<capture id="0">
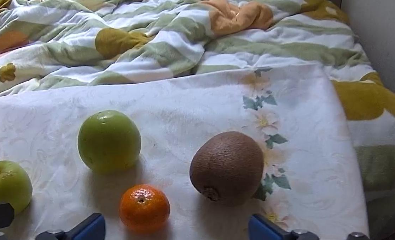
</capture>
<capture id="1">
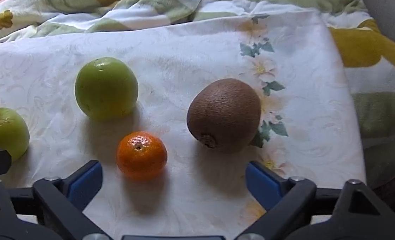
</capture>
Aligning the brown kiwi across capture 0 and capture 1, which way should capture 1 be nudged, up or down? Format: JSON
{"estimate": "down"}

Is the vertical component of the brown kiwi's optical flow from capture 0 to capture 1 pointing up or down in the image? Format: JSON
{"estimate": "up"}

